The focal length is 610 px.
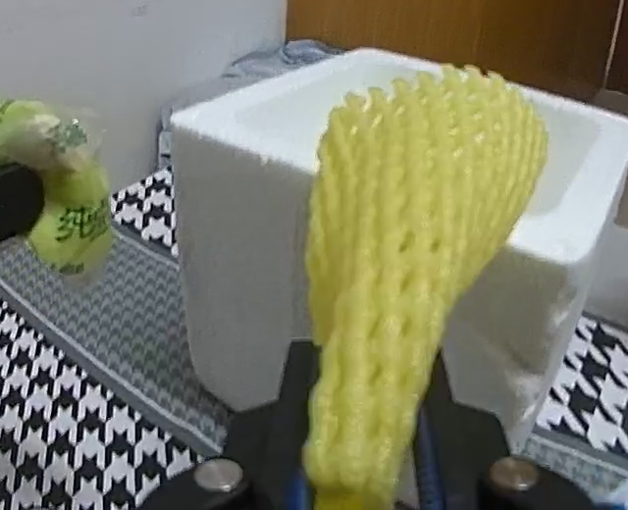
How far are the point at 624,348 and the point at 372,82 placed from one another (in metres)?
0.248

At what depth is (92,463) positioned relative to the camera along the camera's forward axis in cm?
28.8

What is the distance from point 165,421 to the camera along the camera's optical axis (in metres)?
0.318

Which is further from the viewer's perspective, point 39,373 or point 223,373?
point 39,373

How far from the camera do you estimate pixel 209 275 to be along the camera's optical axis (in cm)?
27.5

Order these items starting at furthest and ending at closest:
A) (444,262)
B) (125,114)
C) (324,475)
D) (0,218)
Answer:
(125,114) > (0,218) > (444,262) > (324,475)

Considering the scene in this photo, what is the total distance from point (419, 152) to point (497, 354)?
0.353ft

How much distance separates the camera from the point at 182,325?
38.7 centimetres

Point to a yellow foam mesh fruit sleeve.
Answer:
[412,263]

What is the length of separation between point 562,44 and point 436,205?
2.416 m

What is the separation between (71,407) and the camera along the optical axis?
31.8cm

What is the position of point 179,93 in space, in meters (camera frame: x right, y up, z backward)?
(-0.340, 0.395, -1.432)

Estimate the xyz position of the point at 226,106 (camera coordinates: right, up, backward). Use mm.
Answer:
(-40, 67, -265)

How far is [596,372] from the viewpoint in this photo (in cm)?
35.6

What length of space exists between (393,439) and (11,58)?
3.870 ft

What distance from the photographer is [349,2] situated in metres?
1.519

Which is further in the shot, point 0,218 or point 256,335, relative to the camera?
point 256,335

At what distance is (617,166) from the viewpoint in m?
0.236
